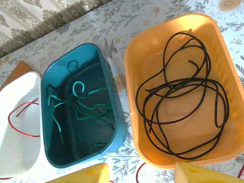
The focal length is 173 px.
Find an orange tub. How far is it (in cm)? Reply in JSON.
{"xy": [132, 101], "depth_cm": 28.4}
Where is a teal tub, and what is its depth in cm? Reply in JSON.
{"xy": [117, 128], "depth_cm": 27.7}
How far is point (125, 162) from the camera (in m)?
0.326
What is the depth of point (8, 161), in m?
0.394
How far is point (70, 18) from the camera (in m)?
0.536
